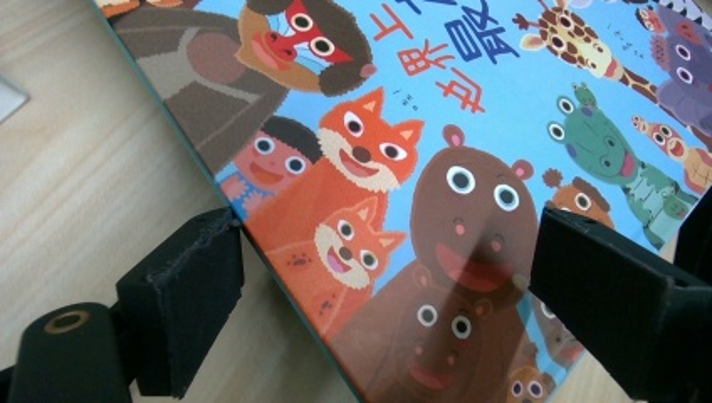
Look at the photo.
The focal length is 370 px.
The photo places the point at (447, 269) at a depth of 97 millimetres.
Comparing the point at (534, 146) and the point at (435, 294), the smaller distance from the camera belongs to the point at (435, 294).
Between the point at (214, 287) and the point at (9, 212), the object deeper in the scene is the point at (9, 212).
The estimated distance from the point at (623, 338) to the point at (447, 269) is 39 millimetres.
The camera's distance to the point at (623, 338) comes out to 69 millimetres.
From where the picture was taken, the point at (664, 271) is about 63 millimetres away.
